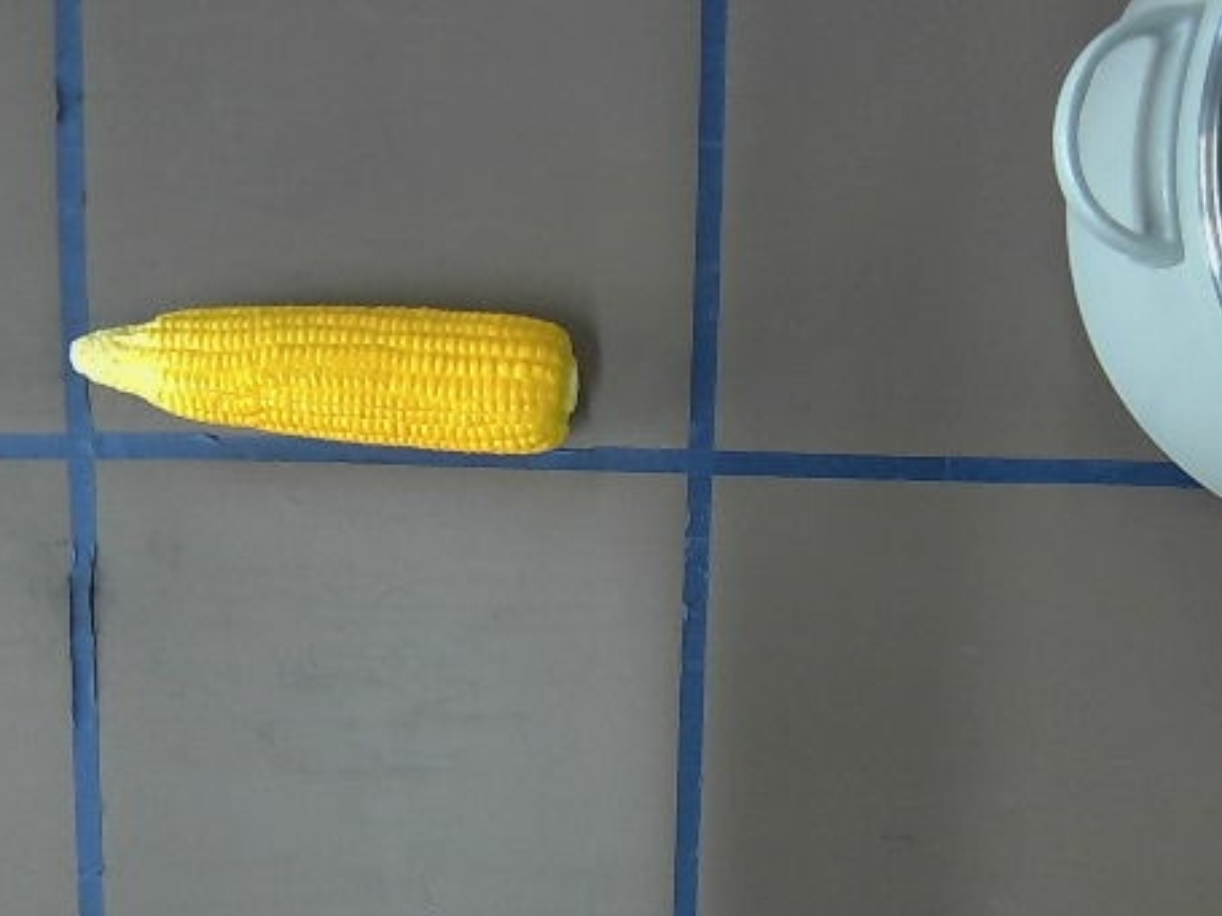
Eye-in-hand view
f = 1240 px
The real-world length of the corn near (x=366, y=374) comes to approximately 186 millimetres.
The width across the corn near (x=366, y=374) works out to 47 millimetres.
